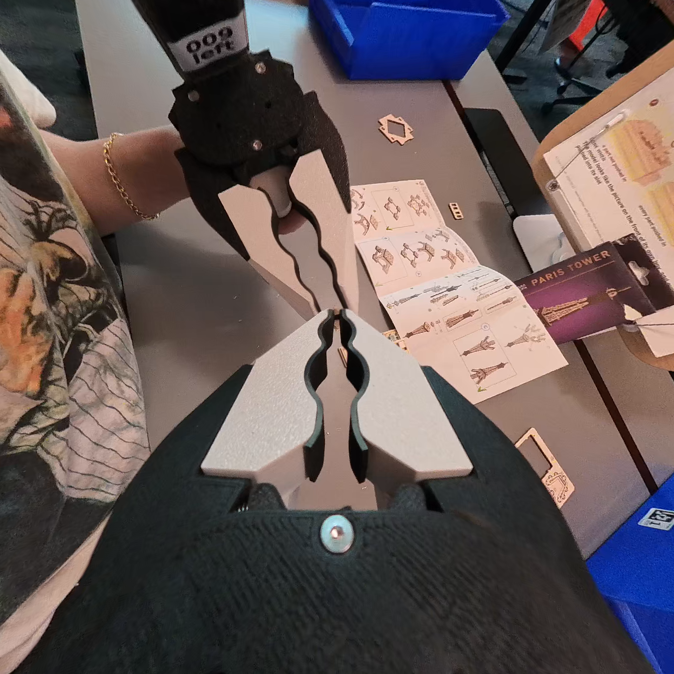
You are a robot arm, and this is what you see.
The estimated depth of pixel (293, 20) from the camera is 49 centimeters.
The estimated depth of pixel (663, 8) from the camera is 104 centimeters.
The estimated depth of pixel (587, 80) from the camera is 228 centimeters.
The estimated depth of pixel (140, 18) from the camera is 40 centimeters.
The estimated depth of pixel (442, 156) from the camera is 49 centimeters.
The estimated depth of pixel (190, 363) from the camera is 29 centimeters.
